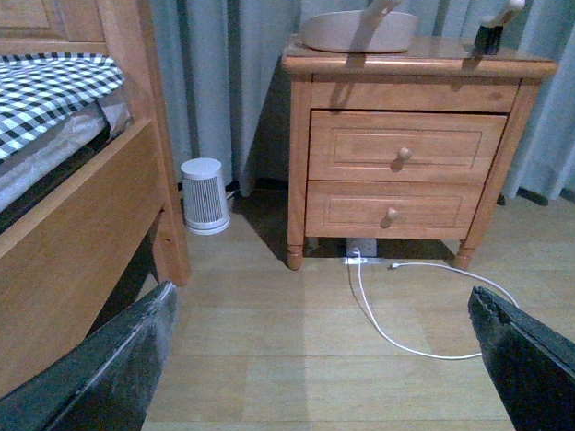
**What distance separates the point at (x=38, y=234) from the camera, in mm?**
353 mm

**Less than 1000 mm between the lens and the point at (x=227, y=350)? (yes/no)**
yes

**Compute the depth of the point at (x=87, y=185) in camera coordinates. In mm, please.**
435 mm

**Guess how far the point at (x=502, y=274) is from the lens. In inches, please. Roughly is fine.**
35 in

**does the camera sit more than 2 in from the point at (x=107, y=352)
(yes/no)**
yes

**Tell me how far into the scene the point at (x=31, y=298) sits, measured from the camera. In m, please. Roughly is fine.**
0.35 m

